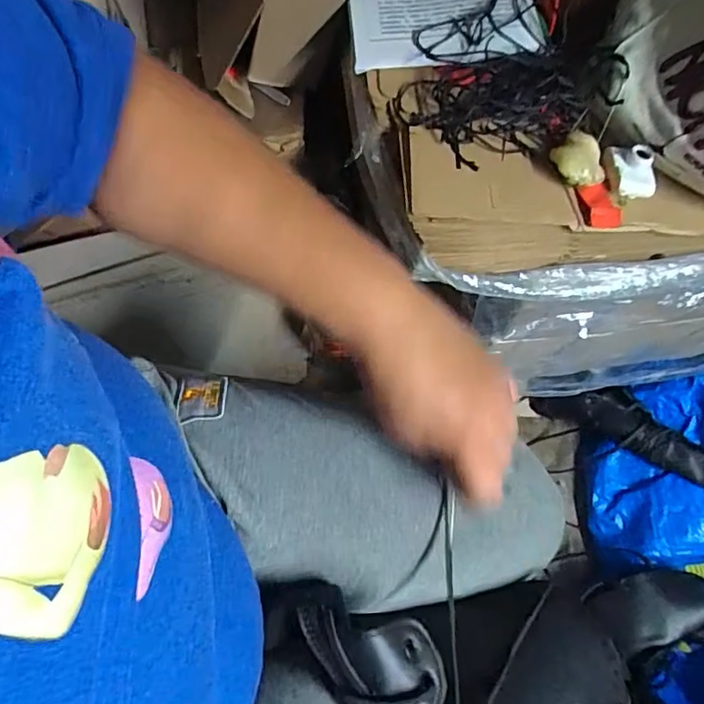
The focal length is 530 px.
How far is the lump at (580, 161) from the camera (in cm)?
40.1
